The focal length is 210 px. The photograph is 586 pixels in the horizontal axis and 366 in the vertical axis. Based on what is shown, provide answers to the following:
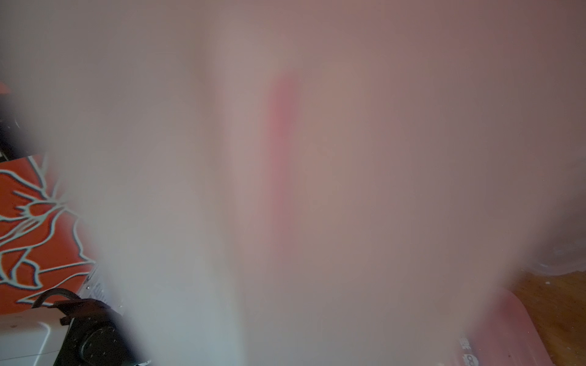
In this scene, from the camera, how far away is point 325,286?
0.30 metres

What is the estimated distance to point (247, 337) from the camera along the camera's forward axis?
0.07m

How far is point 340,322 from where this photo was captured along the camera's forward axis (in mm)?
216

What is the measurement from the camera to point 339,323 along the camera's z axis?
0.22m

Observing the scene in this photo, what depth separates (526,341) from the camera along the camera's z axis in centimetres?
18.3

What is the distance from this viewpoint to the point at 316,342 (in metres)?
0.22
